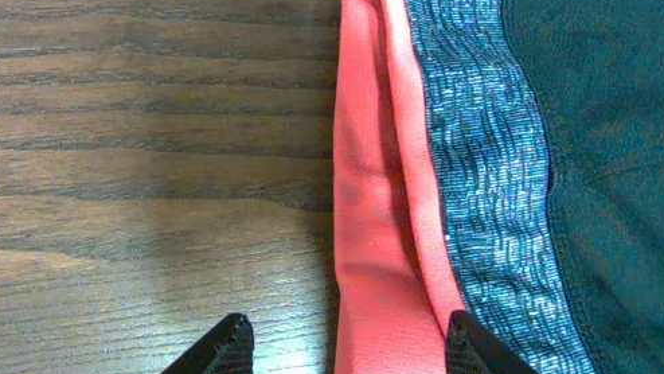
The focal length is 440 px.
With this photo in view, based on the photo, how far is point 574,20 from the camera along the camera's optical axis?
0.543 ft

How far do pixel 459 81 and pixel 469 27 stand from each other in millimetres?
23

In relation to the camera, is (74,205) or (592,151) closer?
(74,205)

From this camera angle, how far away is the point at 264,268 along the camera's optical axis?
0.493 ft

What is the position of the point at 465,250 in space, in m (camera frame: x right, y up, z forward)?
(0.043, -0.020, 0.139)

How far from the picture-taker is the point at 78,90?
0.14m

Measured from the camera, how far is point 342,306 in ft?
0.46

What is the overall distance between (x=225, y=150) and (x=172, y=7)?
5.2 cm

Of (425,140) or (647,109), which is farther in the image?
(647,109)

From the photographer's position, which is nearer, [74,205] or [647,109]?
[74,205]

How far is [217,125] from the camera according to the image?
14.9 cm

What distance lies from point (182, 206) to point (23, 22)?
0.08 m

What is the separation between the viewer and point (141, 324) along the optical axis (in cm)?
14.4

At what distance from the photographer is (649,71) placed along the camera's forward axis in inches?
6.72

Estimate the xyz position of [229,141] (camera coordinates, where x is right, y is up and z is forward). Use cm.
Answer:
(-3.5, 1.5, 14.9)

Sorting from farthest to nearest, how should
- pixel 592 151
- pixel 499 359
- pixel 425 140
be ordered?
pixel 592 151 > pixel 425 140 > pixel 499 359

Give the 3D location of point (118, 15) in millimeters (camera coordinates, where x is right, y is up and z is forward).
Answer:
(-71, 57, 145)

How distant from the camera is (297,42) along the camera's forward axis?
0.15 metres

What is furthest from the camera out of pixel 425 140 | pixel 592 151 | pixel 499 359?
pixel 592 151

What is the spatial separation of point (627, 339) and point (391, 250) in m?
0.10

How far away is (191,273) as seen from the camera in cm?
14.7

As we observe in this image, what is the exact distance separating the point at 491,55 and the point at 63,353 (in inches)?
6.71

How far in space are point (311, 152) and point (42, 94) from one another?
0.09m
